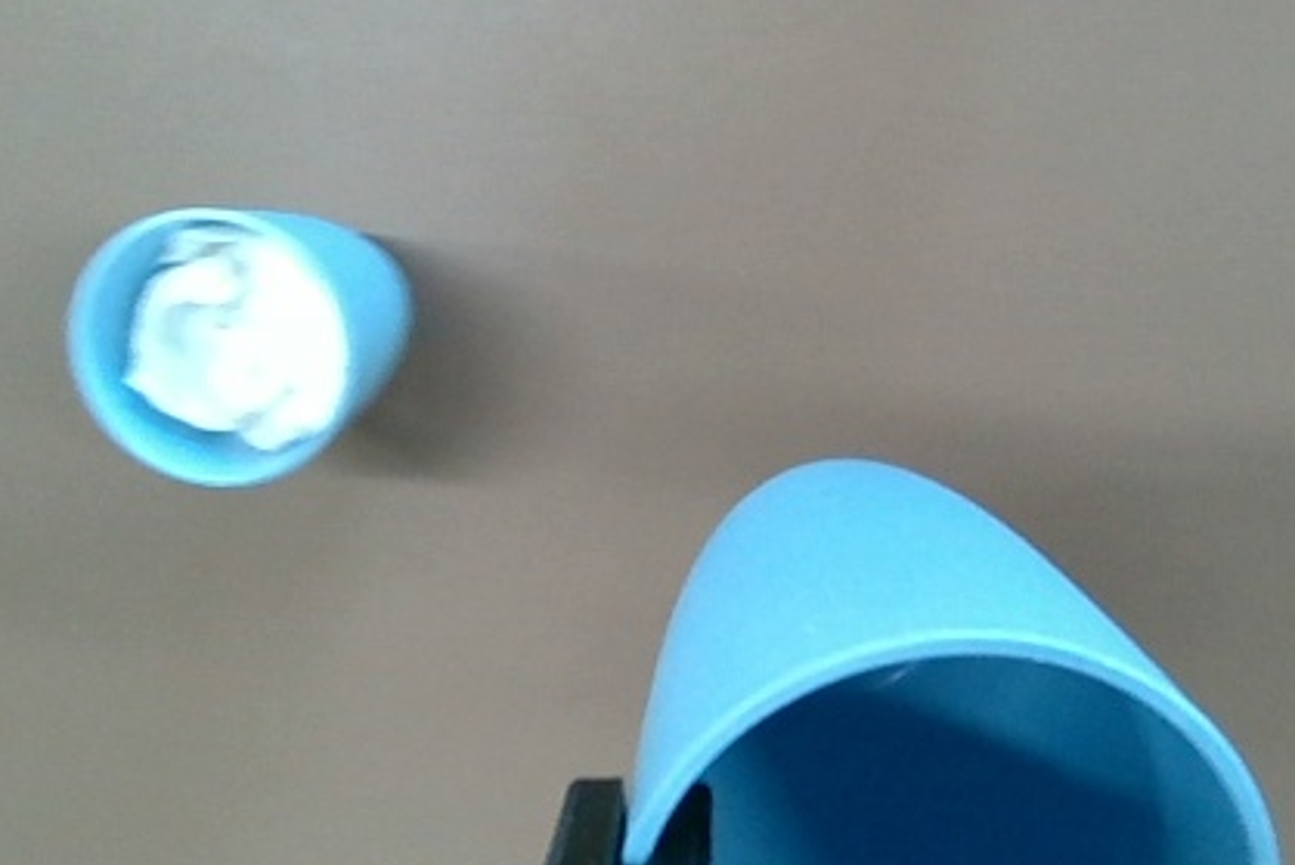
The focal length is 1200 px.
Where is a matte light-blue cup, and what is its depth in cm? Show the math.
Location: (367, 283)
Opposite edges: (69, 347), (404, 347)
Span in the image = 404 - 69 = 335 px
Actual span ≈ 10.3 cm
Distance from the camera = focal length × actual span / span in the image = 1200 × 10.3 / 335 = 36.9 cm
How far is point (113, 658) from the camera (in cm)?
46.7
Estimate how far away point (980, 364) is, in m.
0.435
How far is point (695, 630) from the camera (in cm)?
16.6
